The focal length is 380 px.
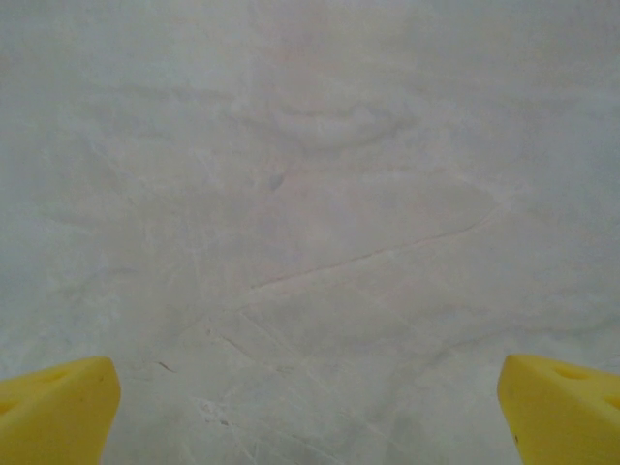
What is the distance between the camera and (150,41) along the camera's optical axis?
0.224m

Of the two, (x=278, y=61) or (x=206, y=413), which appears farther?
(x=278, y=61)

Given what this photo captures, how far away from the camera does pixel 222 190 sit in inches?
6.64

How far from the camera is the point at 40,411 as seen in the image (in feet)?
0.223

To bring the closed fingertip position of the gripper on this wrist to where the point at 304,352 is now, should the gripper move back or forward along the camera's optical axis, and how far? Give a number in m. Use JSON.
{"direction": "forward", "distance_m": 0.040}

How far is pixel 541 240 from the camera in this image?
0.544ft

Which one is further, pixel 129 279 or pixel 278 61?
pixel 278 61

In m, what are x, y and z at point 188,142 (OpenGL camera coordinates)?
(-0.056, 0.044, -0.183)

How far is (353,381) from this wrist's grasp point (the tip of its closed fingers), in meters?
0.042

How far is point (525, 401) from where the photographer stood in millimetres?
84

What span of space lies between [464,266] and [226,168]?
113mm

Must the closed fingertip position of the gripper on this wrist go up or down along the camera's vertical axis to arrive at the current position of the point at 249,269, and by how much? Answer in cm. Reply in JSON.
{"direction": "up", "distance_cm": 2.1}

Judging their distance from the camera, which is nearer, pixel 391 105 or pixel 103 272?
pixel 103 272

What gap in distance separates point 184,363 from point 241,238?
5.2 cm

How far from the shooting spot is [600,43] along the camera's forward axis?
25.7cm

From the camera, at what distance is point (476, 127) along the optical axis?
0.203 m

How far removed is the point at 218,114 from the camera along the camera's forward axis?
0.637 feet

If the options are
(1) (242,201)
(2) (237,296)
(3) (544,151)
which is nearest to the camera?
(2) (237,296)

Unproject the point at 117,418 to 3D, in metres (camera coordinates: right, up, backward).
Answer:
(-0.059, -0.058, -0.118)

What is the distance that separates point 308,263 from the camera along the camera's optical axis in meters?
0.152

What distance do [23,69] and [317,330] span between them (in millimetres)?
210

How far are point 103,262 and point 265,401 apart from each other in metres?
0.082

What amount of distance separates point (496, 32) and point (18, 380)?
1.015ft

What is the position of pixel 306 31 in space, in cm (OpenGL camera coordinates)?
(0.1, 12.9, -24.0)

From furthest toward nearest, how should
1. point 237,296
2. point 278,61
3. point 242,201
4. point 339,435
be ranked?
point 278,61
point 242,201
point 237,296
point 339,435

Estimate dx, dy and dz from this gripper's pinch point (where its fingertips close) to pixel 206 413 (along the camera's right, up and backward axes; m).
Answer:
(-0.032, -0.022, -0.028)

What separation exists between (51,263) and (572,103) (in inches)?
10.98
